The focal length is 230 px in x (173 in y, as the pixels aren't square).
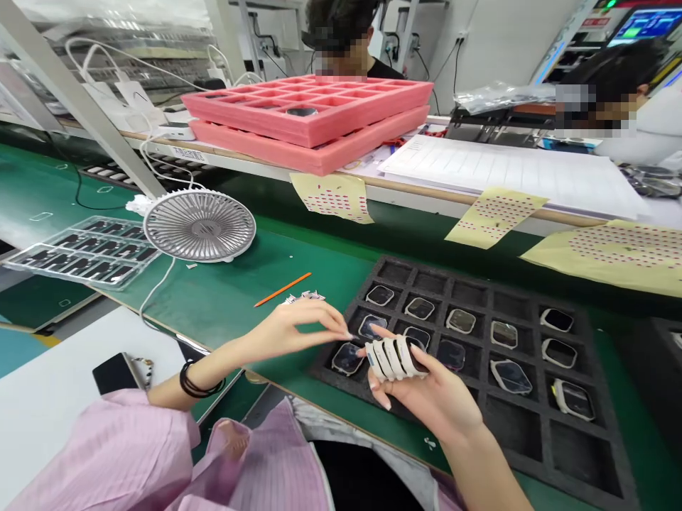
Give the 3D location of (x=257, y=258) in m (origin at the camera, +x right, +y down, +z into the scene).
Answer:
(-0.193, 0.011, 0.513)

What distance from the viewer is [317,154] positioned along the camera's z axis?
0.305 m

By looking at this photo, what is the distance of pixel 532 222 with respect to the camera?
295 millimetres

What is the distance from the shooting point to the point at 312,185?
389 millimetres

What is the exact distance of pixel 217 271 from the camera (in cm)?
48.3

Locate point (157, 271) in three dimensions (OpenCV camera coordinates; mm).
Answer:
(-410, 47, 484)

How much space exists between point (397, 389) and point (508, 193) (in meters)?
0.323

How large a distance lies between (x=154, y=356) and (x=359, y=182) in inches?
28.44

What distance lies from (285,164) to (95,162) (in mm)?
1040

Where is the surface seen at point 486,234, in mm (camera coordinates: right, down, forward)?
(207, -39, 334)

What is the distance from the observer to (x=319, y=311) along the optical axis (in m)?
0.250

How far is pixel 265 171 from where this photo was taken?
0.396 meters

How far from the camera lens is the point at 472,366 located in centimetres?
33.0

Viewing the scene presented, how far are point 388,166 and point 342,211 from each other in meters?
0.123

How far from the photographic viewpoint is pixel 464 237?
0.348 metres

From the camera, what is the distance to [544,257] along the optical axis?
0.336 meters

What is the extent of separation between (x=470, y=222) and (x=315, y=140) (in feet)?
0.862
